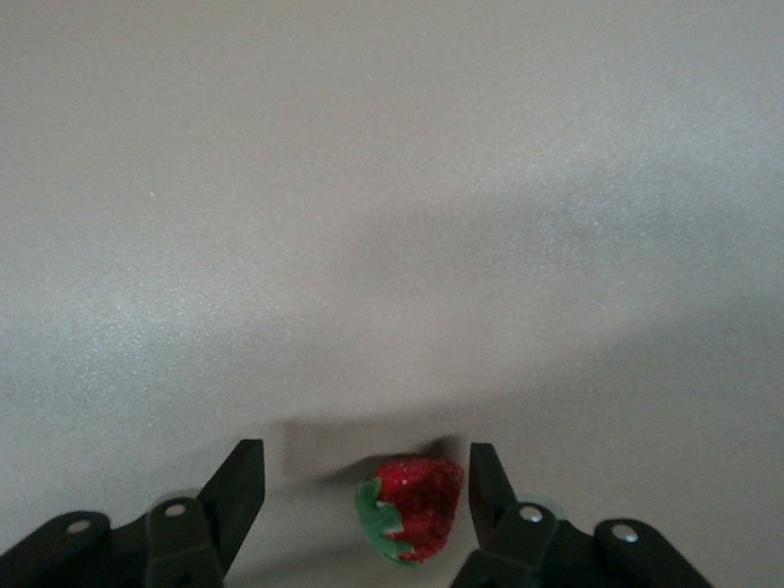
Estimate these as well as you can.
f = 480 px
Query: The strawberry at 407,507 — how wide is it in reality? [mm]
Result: 31 millimetres
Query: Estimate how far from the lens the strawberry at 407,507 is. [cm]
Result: Its depth is about 14.1 centimetres.
